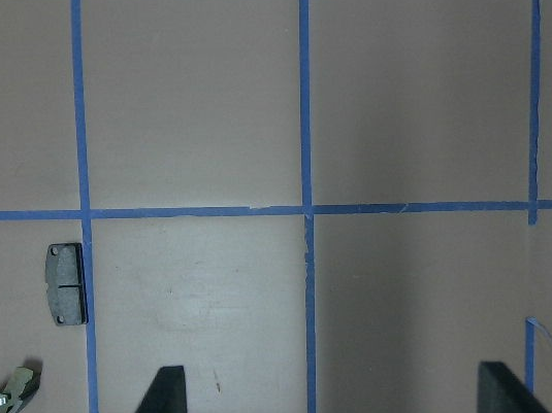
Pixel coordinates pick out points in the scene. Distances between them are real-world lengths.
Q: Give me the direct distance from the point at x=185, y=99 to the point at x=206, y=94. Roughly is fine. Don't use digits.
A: one inch
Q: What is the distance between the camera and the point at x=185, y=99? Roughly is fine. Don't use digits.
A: twenty inches
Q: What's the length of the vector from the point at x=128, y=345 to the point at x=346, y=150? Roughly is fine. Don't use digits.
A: thirteen inches
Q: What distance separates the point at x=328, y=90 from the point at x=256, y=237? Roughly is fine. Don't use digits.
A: seven inches
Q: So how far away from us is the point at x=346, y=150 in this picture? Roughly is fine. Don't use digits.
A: twenty inches
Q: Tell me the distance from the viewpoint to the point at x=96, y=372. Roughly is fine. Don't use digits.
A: twenty-one inches
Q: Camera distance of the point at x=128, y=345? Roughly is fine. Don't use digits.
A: twenty-one inches
